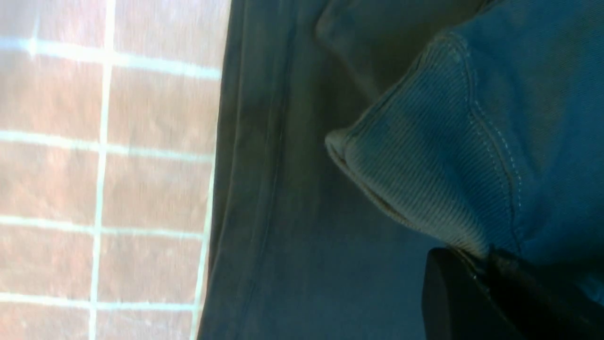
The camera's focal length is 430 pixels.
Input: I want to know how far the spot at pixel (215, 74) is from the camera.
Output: I'd estimate 7.3 inches.
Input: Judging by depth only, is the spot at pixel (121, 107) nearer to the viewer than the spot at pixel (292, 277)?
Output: yes
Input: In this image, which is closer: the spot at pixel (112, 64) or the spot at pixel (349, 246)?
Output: Going with the spot at pixel (112, 64).
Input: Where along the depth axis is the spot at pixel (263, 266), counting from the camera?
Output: It's 8.3 inches away.
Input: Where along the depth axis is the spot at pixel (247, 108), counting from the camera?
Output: Around 7.5 inches.
